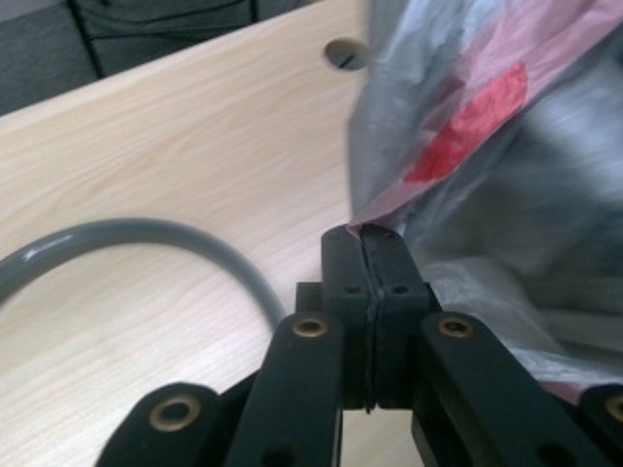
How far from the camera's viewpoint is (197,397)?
61 mm

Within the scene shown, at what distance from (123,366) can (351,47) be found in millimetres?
384

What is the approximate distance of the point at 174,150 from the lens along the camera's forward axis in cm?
38.2

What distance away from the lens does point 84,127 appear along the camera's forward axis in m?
0.382

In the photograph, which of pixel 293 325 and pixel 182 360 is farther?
pixel 182 360

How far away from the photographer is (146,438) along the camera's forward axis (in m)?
0.053

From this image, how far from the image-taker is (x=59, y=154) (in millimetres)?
367

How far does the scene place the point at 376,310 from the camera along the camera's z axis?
8.3 cm

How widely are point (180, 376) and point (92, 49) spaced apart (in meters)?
1.041

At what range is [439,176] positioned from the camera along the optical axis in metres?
0.107

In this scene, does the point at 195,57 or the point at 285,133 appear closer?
the point at 285,133

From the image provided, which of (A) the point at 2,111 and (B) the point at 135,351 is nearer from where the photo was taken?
(B) the point at 135,351

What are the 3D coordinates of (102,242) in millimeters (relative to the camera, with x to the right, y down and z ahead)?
(-166, 7, 335)

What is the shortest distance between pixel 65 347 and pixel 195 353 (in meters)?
0.092

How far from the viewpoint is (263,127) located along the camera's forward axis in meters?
0.402

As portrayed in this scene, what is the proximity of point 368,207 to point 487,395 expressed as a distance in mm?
63

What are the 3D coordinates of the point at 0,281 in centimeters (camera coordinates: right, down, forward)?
(-22.8, 3.5, 30.9)
